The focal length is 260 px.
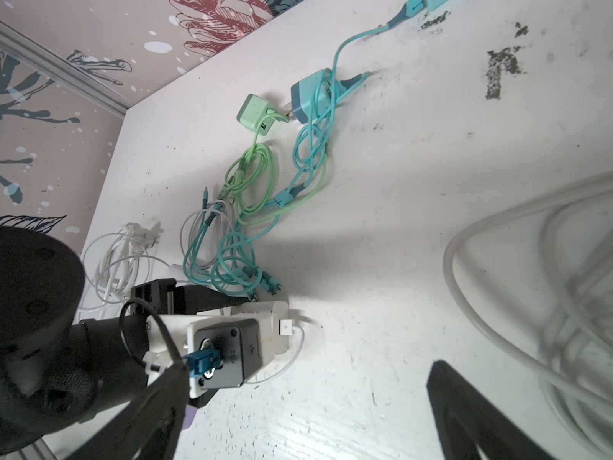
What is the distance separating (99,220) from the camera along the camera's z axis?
0.62 meters

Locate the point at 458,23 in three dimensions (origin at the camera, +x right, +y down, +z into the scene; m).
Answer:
(0.146, -0.186, 0.243)

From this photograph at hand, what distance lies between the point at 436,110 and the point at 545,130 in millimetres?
81

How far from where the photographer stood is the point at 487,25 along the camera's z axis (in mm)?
227

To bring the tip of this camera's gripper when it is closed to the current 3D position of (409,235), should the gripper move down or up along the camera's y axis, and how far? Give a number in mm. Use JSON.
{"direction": "up", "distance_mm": 44}

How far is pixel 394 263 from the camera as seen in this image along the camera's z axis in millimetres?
221

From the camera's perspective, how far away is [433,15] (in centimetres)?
25.9

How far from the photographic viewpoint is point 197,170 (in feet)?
1.42

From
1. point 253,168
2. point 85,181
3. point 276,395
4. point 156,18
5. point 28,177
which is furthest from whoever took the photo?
point 85,181

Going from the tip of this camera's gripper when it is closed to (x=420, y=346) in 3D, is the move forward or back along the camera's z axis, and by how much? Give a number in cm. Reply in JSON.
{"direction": "forward", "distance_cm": 10.1}

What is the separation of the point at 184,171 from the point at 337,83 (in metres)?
0.31

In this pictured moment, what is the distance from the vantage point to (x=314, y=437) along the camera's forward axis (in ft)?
0.73

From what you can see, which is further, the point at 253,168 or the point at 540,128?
the point at 253,168

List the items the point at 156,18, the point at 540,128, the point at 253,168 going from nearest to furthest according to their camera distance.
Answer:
1. the point at 540,128
2. the point at 253,168
3. the point at 156,18

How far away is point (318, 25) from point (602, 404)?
17.35 inches

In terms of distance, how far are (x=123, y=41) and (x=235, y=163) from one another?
46.8cm

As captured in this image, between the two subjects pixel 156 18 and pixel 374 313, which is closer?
pixel 374 313

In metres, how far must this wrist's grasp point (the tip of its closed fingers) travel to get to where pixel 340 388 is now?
0.15

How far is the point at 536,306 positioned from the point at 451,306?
0.05m

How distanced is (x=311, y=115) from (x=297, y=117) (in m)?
0.02

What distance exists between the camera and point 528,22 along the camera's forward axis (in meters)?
0.21

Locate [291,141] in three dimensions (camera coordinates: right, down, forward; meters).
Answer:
(-0.019, -0.106, 0.328)

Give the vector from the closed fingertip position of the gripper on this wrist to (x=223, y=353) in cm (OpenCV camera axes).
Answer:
(-5.1, 2.2, 6.6)

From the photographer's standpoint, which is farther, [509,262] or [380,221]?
[380,221]

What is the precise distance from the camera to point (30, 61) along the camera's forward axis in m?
0.60

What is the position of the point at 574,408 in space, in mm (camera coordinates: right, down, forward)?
(152, 95, 145)

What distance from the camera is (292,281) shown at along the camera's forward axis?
0.899 ft
